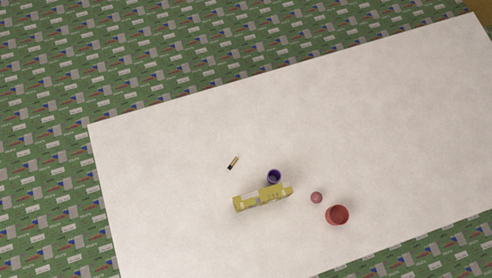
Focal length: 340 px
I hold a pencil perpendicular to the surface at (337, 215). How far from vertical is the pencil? about 0°
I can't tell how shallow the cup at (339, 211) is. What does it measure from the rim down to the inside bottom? about 1.9 inches
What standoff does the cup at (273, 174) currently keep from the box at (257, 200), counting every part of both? about 0.4 inches
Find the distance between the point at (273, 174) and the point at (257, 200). about 6.1 inches
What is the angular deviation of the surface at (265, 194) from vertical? about 90°
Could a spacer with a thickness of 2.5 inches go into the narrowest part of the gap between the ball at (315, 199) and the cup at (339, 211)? no
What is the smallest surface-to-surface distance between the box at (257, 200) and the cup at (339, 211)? about 5.1 inches
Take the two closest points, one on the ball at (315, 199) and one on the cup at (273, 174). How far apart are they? about 4.5 inches
